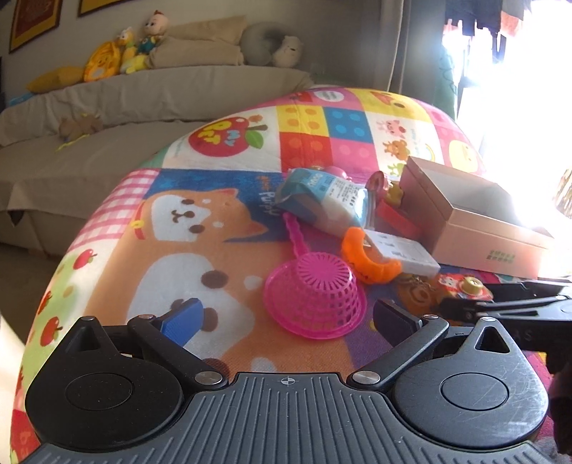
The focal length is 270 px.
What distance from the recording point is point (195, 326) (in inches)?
4.82

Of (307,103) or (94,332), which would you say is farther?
(307,103)

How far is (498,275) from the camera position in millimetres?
258

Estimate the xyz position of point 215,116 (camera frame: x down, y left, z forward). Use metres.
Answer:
(-0.547, 0.325, 1.108)

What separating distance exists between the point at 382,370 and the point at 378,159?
50.6 centimetres

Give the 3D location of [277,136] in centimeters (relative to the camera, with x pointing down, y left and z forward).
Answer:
(-18.3, 1.7, 46.7)

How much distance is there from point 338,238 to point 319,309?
125mm

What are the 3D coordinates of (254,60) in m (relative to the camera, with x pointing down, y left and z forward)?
(-0.825, 0.154, 1.060)

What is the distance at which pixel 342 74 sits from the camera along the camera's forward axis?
1155mm

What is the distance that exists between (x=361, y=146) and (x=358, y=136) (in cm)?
2.6

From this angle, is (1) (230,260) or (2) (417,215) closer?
(1) (230,260)

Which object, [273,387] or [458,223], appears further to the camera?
[458,223]

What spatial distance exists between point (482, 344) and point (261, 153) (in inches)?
16.96

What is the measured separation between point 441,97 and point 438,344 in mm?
1664

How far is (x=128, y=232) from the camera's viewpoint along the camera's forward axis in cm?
25.3

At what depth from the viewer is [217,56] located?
3.319 feet

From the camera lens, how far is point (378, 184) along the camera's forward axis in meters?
0.333

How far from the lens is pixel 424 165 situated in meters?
0.394

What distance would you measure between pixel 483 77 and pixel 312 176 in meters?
3.088

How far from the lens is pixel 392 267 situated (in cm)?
21.6

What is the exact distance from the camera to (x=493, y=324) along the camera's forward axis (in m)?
0.076

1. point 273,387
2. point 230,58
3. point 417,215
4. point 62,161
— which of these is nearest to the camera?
point 273,387

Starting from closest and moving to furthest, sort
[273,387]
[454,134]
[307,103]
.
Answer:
[273,387] < [307,103] < [454,134]
